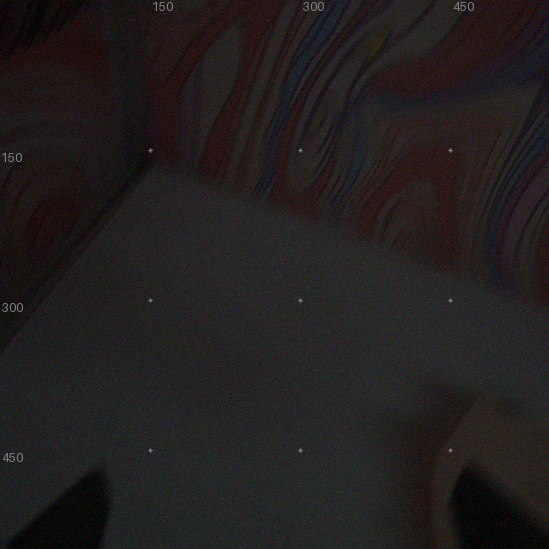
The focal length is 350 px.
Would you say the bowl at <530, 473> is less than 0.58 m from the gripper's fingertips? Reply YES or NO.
YES.

